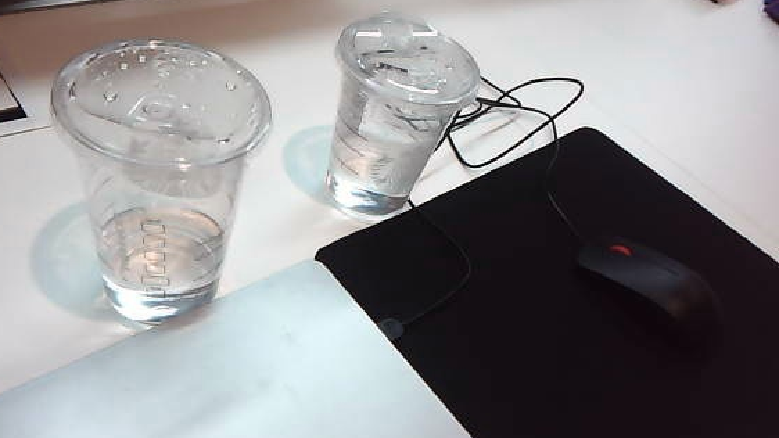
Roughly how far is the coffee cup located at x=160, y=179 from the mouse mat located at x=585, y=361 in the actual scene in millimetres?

About 303mm, straight-line.

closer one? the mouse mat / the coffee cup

The coffee cup, by the look of it.

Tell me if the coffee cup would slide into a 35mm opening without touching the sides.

No

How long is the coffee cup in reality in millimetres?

Estimated 146mm.

